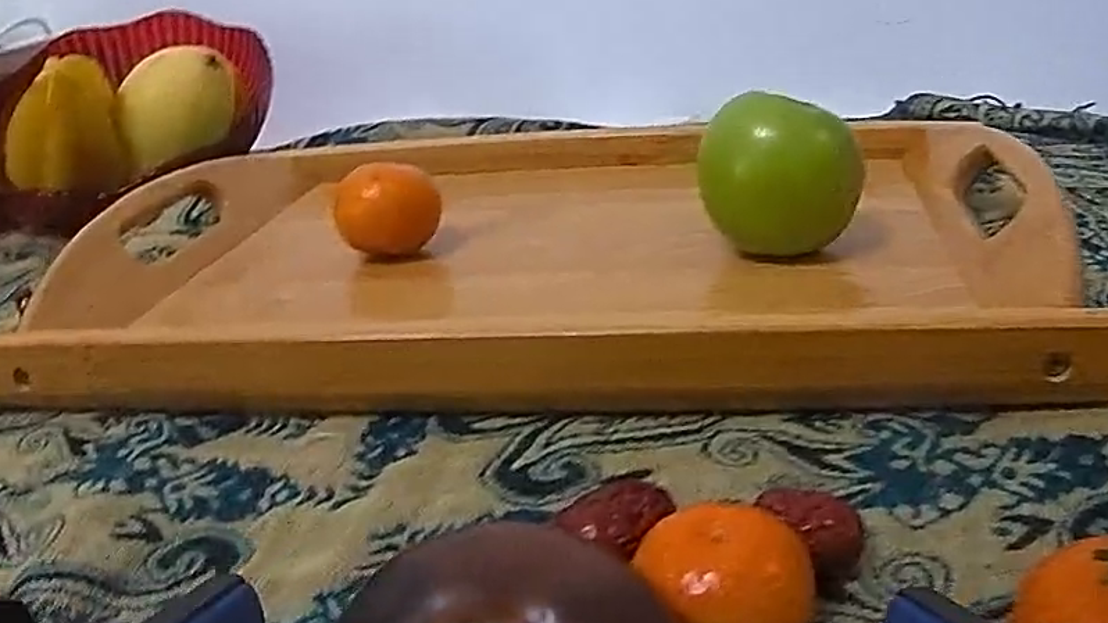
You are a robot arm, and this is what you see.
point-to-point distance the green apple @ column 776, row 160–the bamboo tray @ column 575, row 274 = 8.1 centimeters.
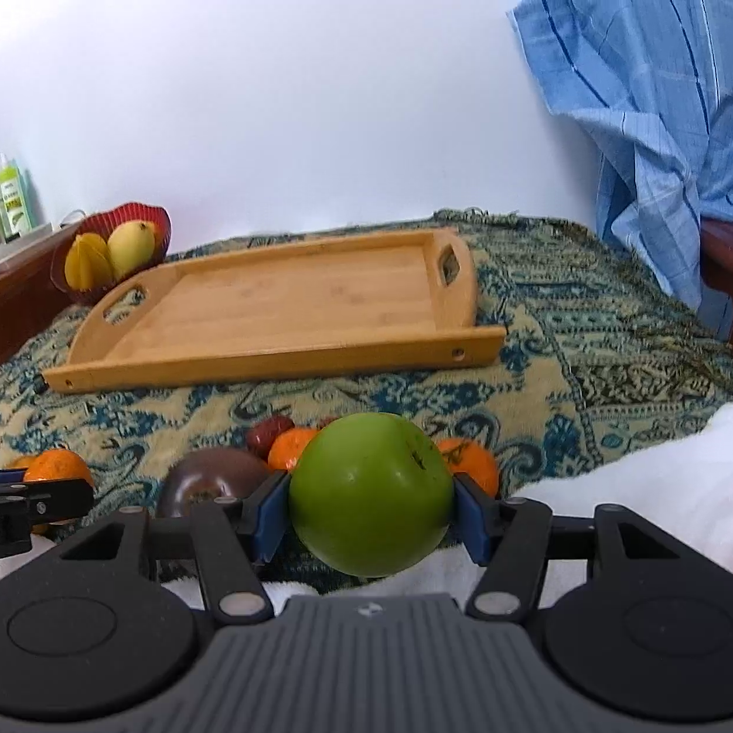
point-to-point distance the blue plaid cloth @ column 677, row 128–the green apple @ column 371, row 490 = 74.3 centimeters.
